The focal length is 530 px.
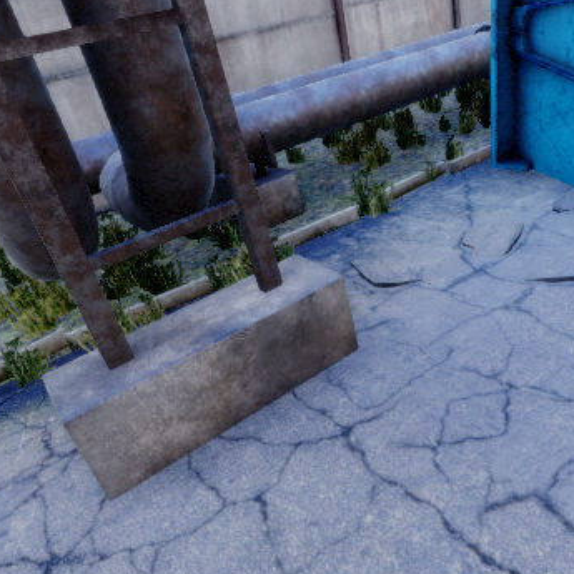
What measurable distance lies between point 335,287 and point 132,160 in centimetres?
150

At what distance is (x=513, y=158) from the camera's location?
19.3 ft

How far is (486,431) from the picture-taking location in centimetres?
272

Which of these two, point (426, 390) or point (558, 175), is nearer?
point (426, 390)

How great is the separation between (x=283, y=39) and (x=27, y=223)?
6724 millimetres

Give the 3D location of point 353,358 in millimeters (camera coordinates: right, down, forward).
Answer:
(474, 492, 3595)

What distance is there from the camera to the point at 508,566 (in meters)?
2.08

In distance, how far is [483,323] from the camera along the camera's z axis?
3565 mm

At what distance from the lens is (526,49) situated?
16.8 ft

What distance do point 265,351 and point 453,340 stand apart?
1.28 meters

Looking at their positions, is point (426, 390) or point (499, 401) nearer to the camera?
point (499, 401)

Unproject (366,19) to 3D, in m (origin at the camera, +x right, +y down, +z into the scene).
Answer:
(1.47, -4.72, 9.43)

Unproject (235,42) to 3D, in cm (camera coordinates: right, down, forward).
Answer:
(-72, -370, 834)

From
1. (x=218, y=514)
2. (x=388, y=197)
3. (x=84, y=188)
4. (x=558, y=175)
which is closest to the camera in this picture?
(x=218, y=514)

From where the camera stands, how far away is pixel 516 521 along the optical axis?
2.24m

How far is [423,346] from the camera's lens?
11.5 ft

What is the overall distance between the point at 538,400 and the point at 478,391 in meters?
0.34

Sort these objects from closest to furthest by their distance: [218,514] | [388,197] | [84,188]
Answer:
1. [218,514]
2. [84,188]
3. [388,197]

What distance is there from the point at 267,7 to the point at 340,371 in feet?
22.7

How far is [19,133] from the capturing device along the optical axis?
2.53 metres

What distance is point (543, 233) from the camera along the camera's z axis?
4481 millimetres

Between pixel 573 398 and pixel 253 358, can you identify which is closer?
pixel 573 398

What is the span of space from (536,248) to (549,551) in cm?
282
